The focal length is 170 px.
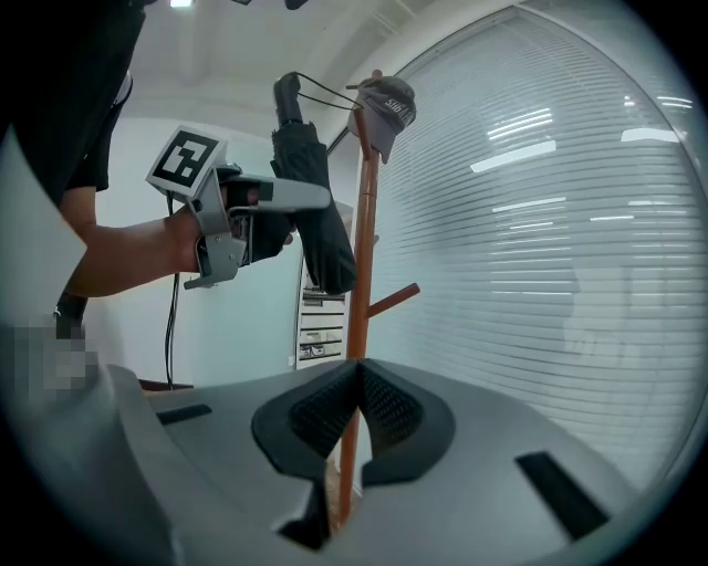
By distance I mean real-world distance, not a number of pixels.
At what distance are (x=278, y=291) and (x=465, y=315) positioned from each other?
4.366 ft

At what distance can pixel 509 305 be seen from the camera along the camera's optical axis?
0.881 ft

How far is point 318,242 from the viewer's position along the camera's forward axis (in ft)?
0.609

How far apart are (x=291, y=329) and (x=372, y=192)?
1.403 m

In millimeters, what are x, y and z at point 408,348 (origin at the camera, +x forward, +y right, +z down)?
(466, 152, 207)

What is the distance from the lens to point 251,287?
118.3 centimetres

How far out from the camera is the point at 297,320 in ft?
4.620

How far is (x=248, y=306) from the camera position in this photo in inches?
45.90

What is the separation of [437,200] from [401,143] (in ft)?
1.197

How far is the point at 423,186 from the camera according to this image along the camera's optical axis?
0.479 meters

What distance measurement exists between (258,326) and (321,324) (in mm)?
952

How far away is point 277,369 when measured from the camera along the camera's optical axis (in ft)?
4.213

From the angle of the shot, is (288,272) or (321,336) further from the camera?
(321,336)

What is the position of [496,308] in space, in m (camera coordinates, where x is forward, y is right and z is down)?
(0.292, 0.293, 0.063)

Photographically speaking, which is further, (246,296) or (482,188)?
(246,296)

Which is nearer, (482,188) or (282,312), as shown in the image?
(482,188)

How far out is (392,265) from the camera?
22.01 inches

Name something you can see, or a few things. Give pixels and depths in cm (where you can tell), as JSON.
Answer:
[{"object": "pole", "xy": [360, 276], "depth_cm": 23.8}, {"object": "cord", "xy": [328, 95]}, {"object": "umbrella", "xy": [325, 242], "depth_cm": 18.6}, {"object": "cap", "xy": [386, 108]}]
